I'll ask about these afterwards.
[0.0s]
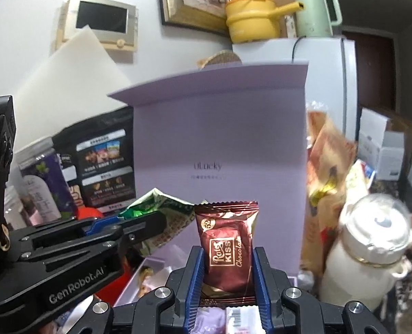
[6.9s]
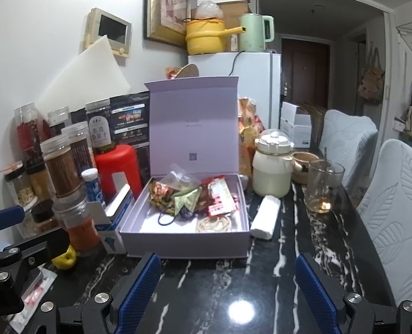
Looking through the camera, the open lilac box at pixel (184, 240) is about 32.3cm away.
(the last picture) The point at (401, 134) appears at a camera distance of 131.8cm.
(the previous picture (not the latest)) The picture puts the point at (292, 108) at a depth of 20.6cm.
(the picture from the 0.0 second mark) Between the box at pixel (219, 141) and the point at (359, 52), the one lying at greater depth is the point at (359, 52).
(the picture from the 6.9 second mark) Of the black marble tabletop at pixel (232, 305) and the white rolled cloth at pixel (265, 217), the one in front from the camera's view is the black marble tabletop.
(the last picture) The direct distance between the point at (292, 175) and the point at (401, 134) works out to 175.3cm.
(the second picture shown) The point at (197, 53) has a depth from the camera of 106.2cm.
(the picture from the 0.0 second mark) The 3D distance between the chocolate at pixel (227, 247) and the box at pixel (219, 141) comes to 14.8cm.
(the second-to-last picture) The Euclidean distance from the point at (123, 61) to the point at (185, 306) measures 58.9cm.
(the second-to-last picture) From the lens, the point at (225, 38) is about 90.1cm away.
